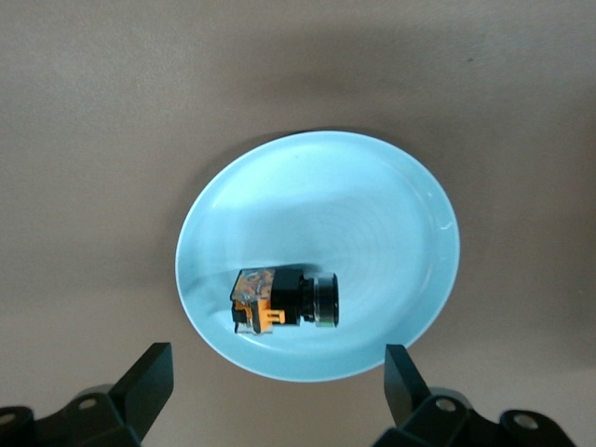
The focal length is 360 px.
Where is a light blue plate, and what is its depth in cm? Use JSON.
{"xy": [338, 202], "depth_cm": 23.7}
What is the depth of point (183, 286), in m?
0.232
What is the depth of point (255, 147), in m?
0.221
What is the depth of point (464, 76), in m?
0.217
